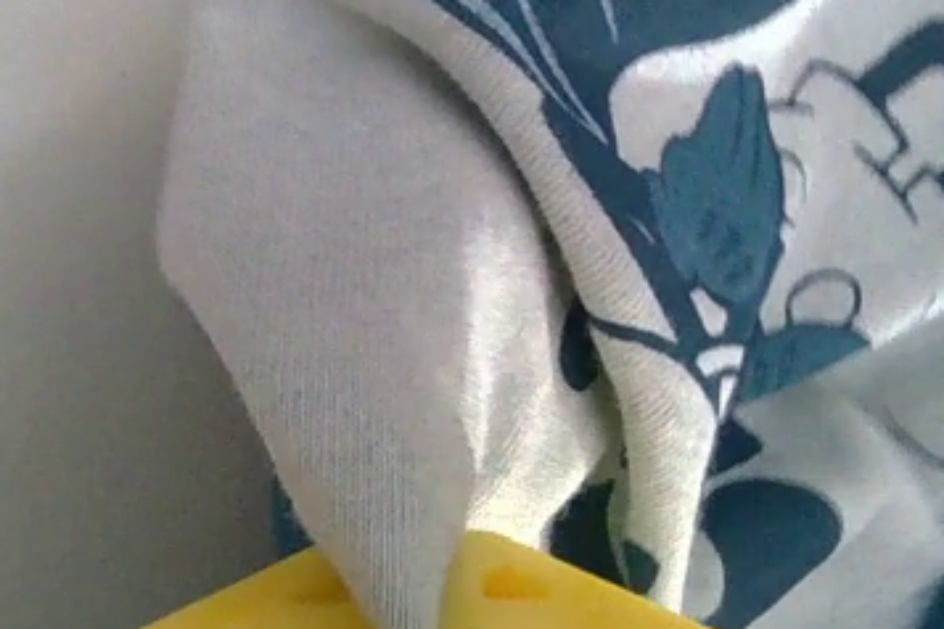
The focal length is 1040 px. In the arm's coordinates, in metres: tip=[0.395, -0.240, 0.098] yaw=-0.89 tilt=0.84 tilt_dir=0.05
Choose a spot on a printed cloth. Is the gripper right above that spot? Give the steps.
Printed cloth: pixel (379, 442)
Going straight down, the gripper lands at: (142, 517)
Gap right in the picture ≈ -0.012 m (as if seen from straight overhead; perspective puts the point's pixel right of the landing spot)
Gap up in the picture ≈ 0.014 m
Picture right, in the arm's axes = (cos(yaw), sin(yaw)) = (cos(-0.89), sin(-0.89)) = (0.629, -0.777)
Picture up, in the arm's axes = (-sin(yaw), cos(yaw)) = (0.777, 0.629)
Move = gap right × picture right + gap up × picture up = -0.012 × (0.629, -0.777) + 0.014 × (0.777, 0.629) = (0.003, 0.018) m
Goal = tip + move = (0.395, -0.240) + (0.003, 0.018) = (0.398, -0.222) m
Length of the move = √(0.003² + 0.018²) = 0.018 m
Lined up (within 0.02 m)? 0.018 < 0.02, so yes
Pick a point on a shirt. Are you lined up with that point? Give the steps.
Shirt: pixel (353, 204)
Going straight down, the gripper lands at: (142, 517)
Gap right in the picture ≈ -0.011 m (as if seen from straight overhead; perspective puts the point's pixel right of the landing spot)
Gap up in the picture ≈ 0.034 m
Picture right, in the arm's axes = (cos(yaw), sin(yaw)) = (cos(-0.89), sin(-0.89)) = (0.629, -0.777)
Picture up, in the arm's axes = (-sin(yaw), cos(yaw)) = (0.777, 0.629)
Move = gap right × picture right + gap up × picture up = -0.011 × (0.629, -0.777) + 0.034 × (0.777, 0.629) = (0.019, 0.030) m
Goal = tip + move = (0.395, -0.240) + (0.019, 0.030) = (0.414, -0.210) m
Length of the move = √(0.019² + 0.030²) = 0.036 m
Lined up (within 0.02 m)? 0.036 ≥ 0.02, so no
